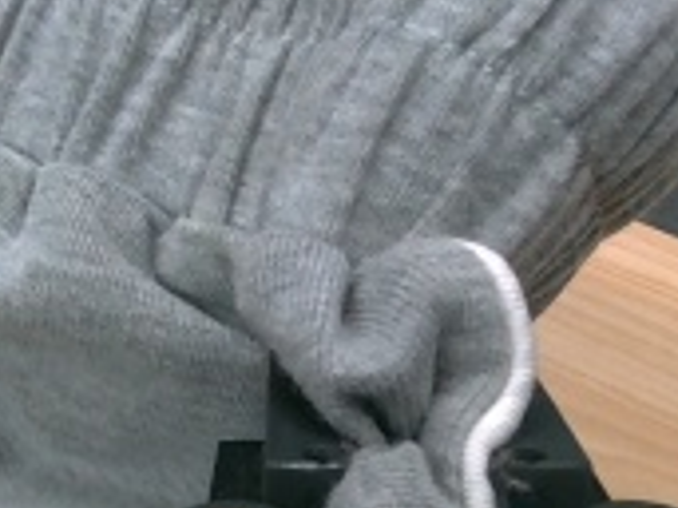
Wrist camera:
Q1. Estimate depth: the point at (116, 148). Answer in cm. Round it. Digits only.
A1. 10

Q2. What's the 3D distance the point at (49, 144) to the point at (469, 291), in cm? Round it. Digits only.
A2. 5

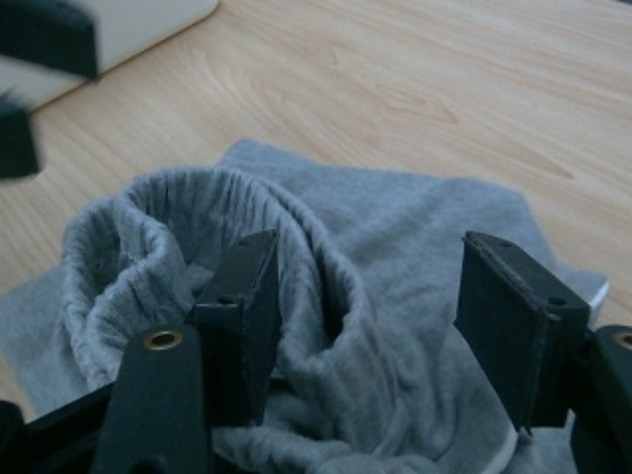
Q3. Estimate depth: the point at (419, 358). Answer in cm. Round it. Digits only.
A3. 15

Q4. What's the 3D distance the point at (433, 376) to the point at (350, 83), in cm? Round it. Digits only.
A4. 21

